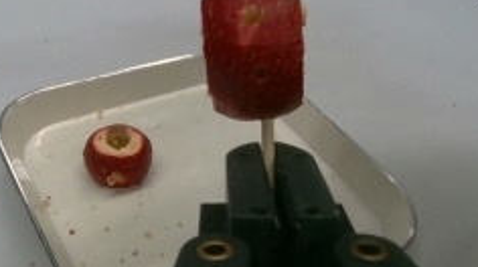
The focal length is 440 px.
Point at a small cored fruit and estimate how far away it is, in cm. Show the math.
Pixel: (118, 150)
Edge pixels: (84, 155), (150, 155)
Apparent span = 150 − 84 = 66 px
Physical span ≈ 2.8 cm
Depth = focal length × physical span / apparent span = 440 × 2.8 / 66 = 18.7 cm
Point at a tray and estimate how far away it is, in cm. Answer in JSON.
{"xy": [114, 231], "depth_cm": 17.9}
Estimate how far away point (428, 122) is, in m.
0.279
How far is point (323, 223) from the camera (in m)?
0.075
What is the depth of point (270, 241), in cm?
7.7
